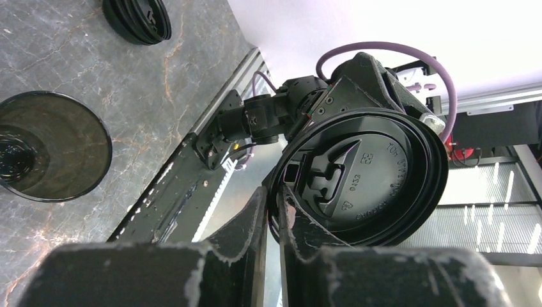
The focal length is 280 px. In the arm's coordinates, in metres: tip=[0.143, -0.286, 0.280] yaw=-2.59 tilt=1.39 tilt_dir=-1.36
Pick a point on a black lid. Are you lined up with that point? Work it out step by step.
Black lid: at (364, 173)
Spot straight below the gripper: (33, 214)
Offset right in the picture ≈ 0.025 m
Offset up in the picture ≈ 0.009 m
Picture right, in the arm's axes = (cos(yaw), sin(yaw)) = (cos(-2.59), sin(-2.59)) = (-0.852, -0.524)
Picture up, in the arm's axes = (-sin(yaw), cos(yaw)) = (0.524, -0.852)
Move = offset right × picture right + offset up × picture up = 0.025 × (-0.852, -0.524) + 0.009 × (0.524, -0.852) = (-0.017, -0.021) m
Goal = tip + move = (0.143, -0.286) + (-0.017, -0.021) = (0.126, -0.307) m
Distance to move = √((-0.017)² + (-0.021)²) = 0.027 m
Lined up (within 0.02 m)? 0.027 ≥ 0.02, so no
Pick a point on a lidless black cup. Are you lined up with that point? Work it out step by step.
Lidless black cup: at (45, 147)
Spot straight below the gripper: (33, 214)
Offset right in the picture ≈ -0.010 m (measured in the arm's xy plane; from this camera angle, the point appears right of the landing spot)
Offset up in the picture ≈ 0.066 m
Picture right, in the arm's axes = (cos(yaw), sin(yaw)) = (cos(-2.59), sin(-2.59)) = (-0.852, -0.524)
Picture up, in the arm's axes = (-sin(yaw), cos(yaw)) = (0.524, -0.852)
Move = offset right × picture right + offset up × picture up = -0.010 × (-0.852, -0.524) + 0.066 × (0.524, -0.852) = (0.043, -0.051) m
Goal = tip + move = (0.143, -0.286) + (0.043, -0.051) = (0.186, -0.337) m
Distance to move = √(0.043² + (-0.051)²) = 0.067 m
Lined up (within 0.02 m)? 0.067 ≥ 0.02, so no
